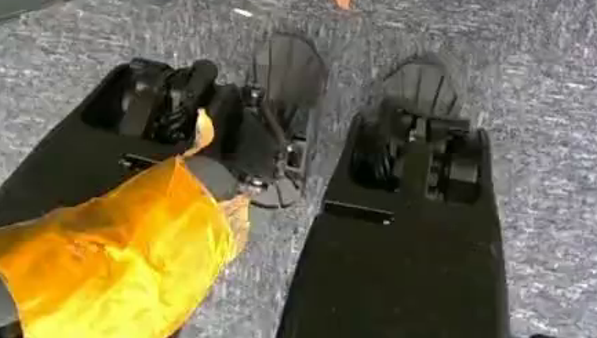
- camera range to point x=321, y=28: 0.77 meters.
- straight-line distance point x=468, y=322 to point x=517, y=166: 0.55 meters.
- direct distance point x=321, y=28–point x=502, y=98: 0.24 meters.
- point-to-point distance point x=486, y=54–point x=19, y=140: 0.72 meters.
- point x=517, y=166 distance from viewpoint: 0.77 meters.
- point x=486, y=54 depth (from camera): 0.74 meters.
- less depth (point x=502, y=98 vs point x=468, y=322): Point x=468, y=322.
